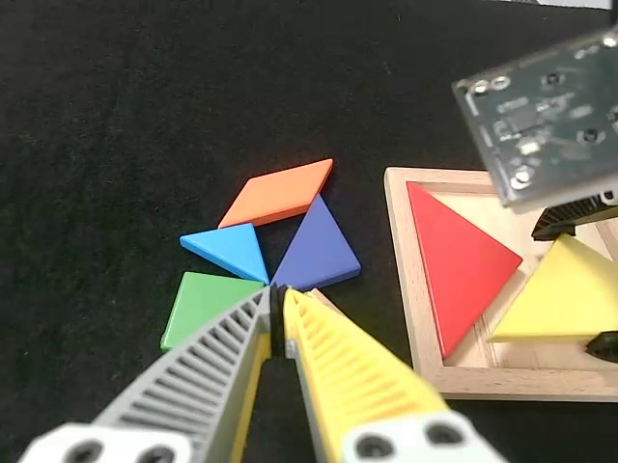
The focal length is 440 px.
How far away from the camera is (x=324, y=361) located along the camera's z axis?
0.10m

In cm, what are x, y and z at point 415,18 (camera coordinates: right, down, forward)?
(8.8, -15.5, 33.0)

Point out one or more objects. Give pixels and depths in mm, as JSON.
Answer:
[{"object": "small triangle", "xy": [233, 253], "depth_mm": 191}, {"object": "green square", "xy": [208, 307], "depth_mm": 174}, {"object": "parallelogram", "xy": [278, 193], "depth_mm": 213}, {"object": "held triangle", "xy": [565, 294], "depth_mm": 178}]

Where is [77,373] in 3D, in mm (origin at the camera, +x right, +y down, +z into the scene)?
(-82, 55, 164)

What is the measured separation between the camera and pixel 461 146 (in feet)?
0.83

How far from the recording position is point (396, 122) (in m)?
0.26

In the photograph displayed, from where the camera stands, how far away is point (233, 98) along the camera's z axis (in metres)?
0.26

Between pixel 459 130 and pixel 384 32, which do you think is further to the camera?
pixel 384 32

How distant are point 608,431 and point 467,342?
0.06 m

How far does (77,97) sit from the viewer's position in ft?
0.81

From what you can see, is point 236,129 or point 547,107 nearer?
point 547,107

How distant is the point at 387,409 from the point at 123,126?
210mm

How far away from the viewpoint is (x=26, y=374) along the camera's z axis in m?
0.16

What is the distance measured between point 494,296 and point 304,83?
0.17 metres

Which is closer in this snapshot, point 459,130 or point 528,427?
point 528,427

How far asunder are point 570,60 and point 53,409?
0.19m

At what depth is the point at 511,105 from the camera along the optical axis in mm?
96

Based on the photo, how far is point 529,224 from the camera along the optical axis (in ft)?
0.73
